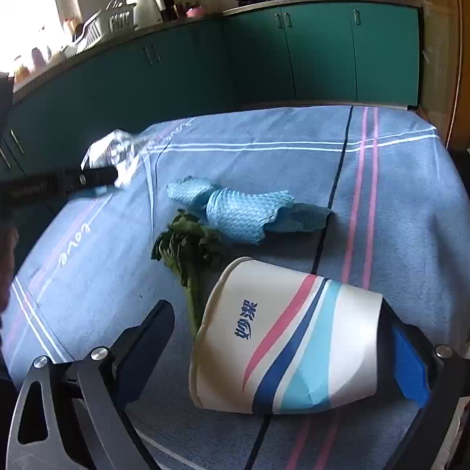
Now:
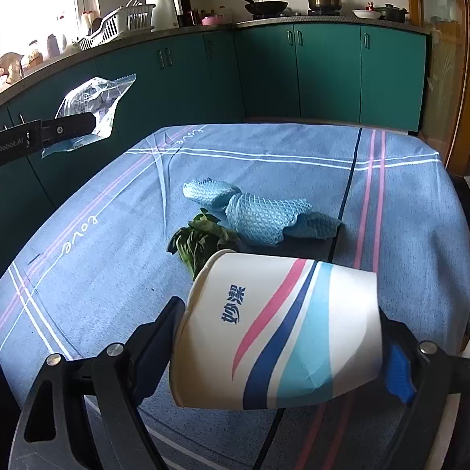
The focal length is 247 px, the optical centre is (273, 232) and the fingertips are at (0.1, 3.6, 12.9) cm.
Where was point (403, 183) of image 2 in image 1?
[398, 163]
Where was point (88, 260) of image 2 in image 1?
[82, 271]
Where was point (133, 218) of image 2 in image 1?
[122, 223]
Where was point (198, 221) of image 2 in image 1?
[177, 223]
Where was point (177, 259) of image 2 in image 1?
[163, 264]
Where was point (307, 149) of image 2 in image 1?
[295, 133]
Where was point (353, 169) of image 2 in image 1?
[344, 151]
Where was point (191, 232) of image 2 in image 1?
[172, 235]
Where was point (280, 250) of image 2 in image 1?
[263, 248]
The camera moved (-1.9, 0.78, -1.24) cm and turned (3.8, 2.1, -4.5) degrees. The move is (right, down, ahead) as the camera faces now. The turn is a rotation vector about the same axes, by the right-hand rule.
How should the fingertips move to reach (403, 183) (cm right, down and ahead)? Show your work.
Match in image 1: (398, 163)
Lens distortion: significant, but it mostly cancels in the depth
Corrected for the turn = (398, 163) rotated by (-3.8, -2.1, 4.5) degrees = (389, 191)
Disparity in x = 389 - 403 = -14 px
Pixels from centre = 389 - 273 = 116 px
Depth = (focal length * move right - pixels from centre * move ahead) / disparity = (247 * (-1.9) - 116 * (-1.24)) / (-14) = (-469.3 - (-143.84)) / (-14) = -325.46 / (-14) = 23.2 cm
Right of the camera ≈ 13.8 cm
Down from the camera ≈ -5.2 cm
Offset = (right, down, depth) - fingertips = (13.8, -5.2, 23.2) - (0.1, 3.6, 12.9) = (13.7, -8.8, 10.3) cm
Would closing now pinch that exact spot? no
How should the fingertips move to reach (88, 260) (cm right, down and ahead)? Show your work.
Match in image 1: (82, 271)
Lens distortion: too large to triangulate
Estimated depth ≈ 20.8 cm
Right of the camera ≈ -19.7 cm
Down from the camera ≈ 3.0 cm
Offset = (right, down, depth) - fingertips = (-19.7, 3.0, 20.8) - (0.1, 3.6, 12.9) = (-19.8, -0.6, 7.9) cm
Would closing now pinch that exact spot? no
